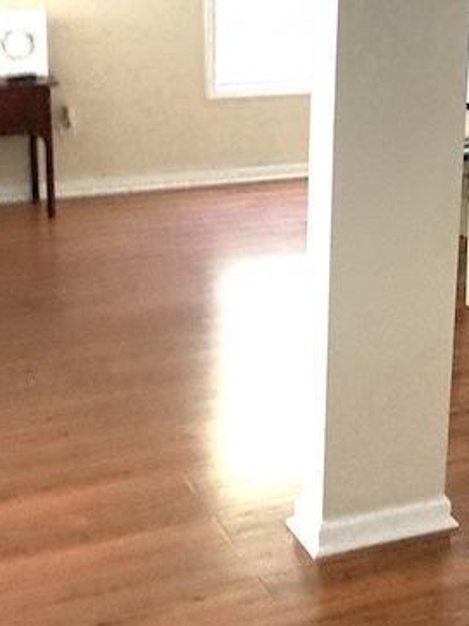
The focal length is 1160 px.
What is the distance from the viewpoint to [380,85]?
2456 mm

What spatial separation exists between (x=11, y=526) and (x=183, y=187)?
3450mm

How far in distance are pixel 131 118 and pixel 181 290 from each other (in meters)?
1.69

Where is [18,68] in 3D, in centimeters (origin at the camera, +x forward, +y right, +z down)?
(554, -104, -117)

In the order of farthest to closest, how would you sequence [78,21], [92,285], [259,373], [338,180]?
1. [78,21]
2. [92,285]
3. [259,373]
4. [338,180]

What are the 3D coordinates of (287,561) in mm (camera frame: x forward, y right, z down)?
(2755, 125, 575)

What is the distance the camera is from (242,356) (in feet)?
13.0

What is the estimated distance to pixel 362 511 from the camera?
279cm

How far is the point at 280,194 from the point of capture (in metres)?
6.06

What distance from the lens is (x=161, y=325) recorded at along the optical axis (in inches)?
167

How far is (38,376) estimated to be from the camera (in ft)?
12.5

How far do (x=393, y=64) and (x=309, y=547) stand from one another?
3.76 ft

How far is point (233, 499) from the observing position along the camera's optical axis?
3035 mm

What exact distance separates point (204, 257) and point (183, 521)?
221 centimetres

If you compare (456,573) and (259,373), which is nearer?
(456,573)

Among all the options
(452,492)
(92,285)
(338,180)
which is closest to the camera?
(338,180)

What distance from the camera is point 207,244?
5.20 meters

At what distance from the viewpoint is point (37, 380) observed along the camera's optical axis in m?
3.78

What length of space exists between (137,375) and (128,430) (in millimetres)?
408

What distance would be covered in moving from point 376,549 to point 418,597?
0.68ft

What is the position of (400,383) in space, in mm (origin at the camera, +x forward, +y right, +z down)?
(2719, 391, 165)

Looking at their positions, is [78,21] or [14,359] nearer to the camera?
[14,359]

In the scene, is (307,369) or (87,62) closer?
(307,369)
